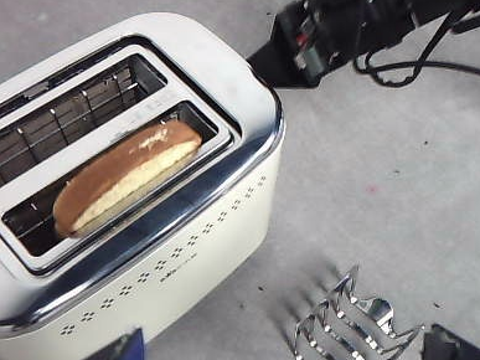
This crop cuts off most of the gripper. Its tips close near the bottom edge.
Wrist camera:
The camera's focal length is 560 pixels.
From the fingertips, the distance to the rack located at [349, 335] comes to 387 millimetres.
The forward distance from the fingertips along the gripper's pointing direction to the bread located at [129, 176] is 209 millimetres.
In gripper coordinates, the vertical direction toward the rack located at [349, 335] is down.
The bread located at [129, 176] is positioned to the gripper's left.
